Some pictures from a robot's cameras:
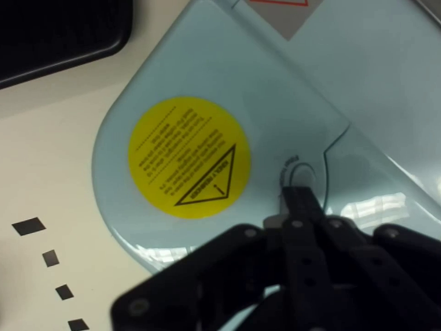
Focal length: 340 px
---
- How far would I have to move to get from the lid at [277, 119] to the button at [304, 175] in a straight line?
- 3.3 cm
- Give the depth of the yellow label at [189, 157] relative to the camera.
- 18.0 cm
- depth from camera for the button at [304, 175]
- 17.5 cm
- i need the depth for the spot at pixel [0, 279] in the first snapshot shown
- 45.0 cm
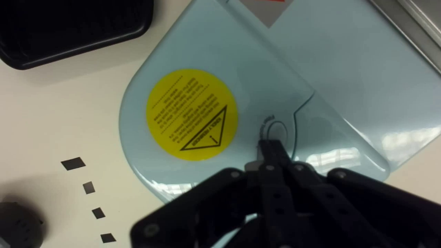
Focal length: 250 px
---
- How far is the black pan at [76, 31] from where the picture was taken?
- 36.2 cm
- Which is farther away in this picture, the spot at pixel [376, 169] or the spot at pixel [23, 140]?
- the spot at pixel [23, 140]
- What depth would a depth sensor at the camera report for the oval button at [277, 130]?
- 17.4 cm
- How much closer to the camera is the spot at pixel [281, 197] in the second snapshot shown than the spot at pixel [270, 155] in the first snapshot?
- 7.8 cm
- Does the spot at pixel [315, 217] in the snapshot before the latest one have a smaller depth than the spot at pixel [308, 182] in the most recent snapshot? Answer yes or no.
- no
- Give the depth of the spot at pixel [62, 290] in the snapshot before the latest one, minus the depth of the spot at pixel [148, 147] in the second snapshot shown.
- 25.7 cm
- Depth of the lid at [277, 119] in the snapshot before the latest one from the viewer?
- 17.0 cm
